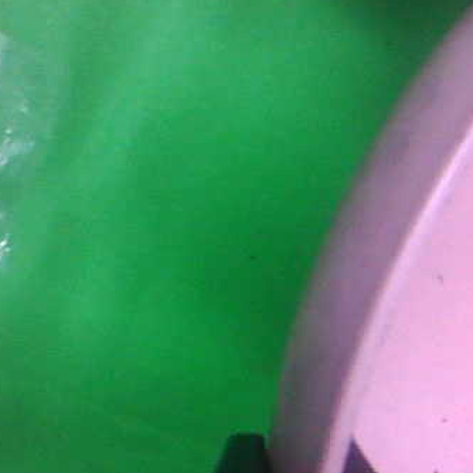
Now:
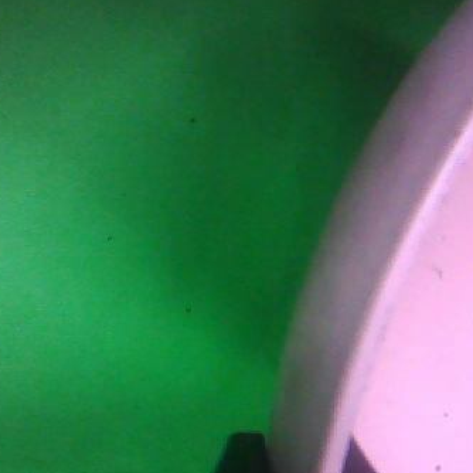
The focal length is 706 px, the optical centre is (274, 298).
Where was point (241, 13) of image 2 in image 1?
out of view
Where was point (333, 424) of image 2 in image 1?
moved
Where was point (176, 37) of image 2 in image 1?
out of view
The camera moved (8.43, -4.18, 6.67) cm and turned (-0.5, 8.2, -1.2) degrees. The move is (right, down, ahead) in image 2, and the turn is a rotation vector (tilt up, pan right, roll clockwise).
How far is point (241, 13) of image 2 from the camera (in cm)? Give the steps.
Match in image 1: out of view, so can't triangulate
Estimated depth ≈ 21.3 cm
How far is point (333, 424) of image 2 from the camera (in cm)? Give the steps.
Match in image 1: it moved, so can't triangulate
Estimated depth ≈ 8.5 cm
